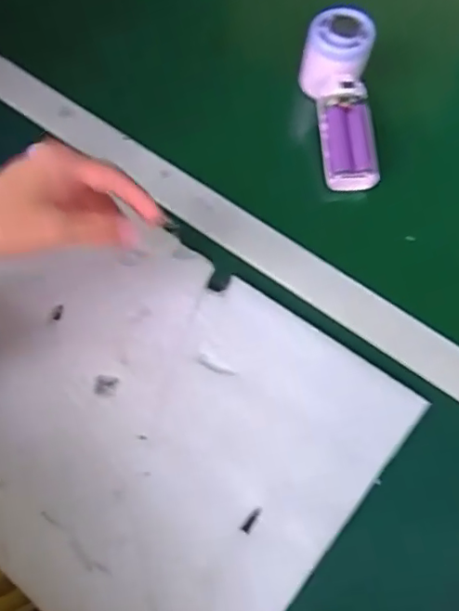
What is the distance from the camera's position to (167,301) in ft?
1.42

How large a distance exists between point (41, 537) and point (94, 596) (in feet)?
0.17

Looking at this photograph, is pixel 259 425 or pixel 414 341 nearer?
pixel 259 425

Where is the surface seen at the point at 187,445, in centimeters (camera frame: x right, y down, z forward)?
(-3.0, 10.1, 37.0)

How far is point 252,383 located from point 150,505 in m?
0.12

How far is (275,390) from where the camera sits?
0.40 m

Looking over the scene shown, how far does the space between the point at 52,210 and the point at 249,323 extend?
0.17 meters

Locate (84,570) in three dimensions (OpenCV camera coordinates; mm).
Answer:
(-94, 172, 314)

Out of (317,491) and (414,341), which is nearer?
(317,491)

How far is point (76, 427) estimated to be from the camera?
36.8cm

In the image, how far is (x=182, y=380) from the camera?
39.7cm

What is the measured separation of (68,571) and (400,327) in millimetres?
309

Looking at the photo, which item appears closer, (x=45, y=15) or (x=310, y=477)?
(x=310, y=477)

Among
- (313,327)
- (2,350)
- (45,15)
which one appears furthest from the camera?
(45,15)

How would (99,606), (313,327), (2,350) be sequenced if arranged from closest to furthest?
(99,606) < (2,350) < (313,327)

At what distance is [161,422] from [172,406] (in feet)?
0.05

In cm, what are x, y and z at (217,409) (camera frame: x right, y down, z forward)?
(-0.9, 7.8, 38.7)

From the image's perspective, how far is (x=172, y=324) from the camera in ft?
1.38

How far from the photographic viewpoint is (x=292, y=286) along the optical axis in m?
0.46

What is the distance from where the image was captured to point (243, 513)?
34.7cm

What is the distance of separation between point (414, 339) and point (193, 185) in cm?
23.4

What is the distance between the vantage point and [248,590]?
32.0cm

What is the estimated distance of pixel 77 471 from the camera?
0.35m
